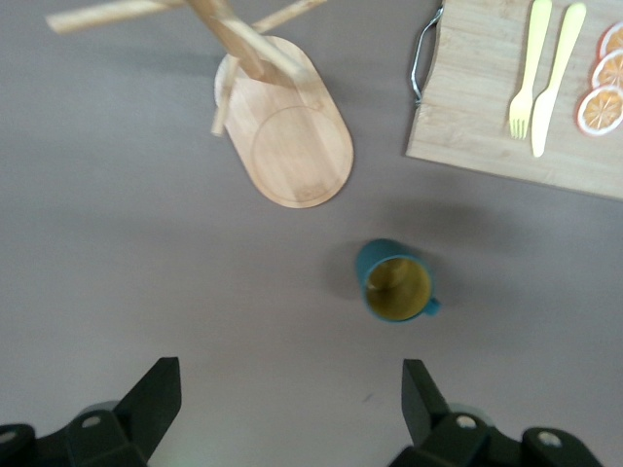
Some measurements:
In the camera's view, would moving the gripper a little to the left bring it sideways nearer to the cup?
No.

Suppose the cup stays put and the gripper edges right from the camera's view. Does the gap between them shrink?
Yes.

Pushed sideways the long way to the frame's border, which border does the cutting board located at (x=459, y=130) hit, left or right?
Left.

